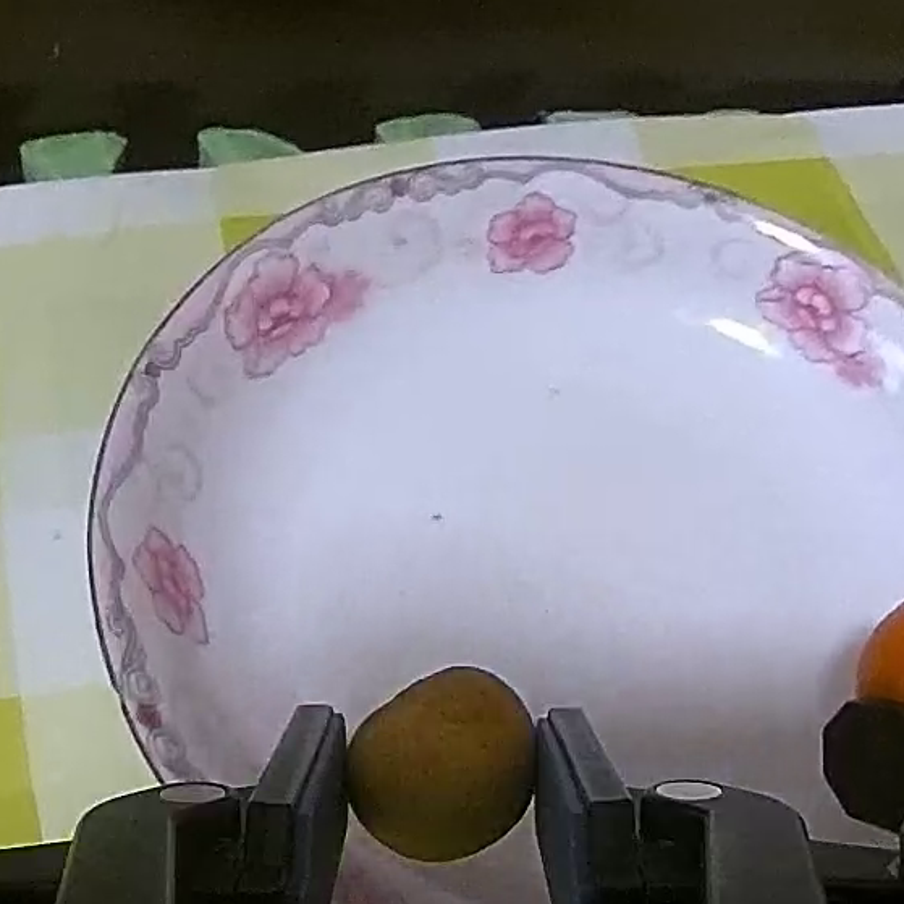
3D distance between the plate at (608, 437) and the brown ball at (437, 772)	123 millimetres
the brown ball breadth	24 millimetres
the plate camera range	251 millimetres
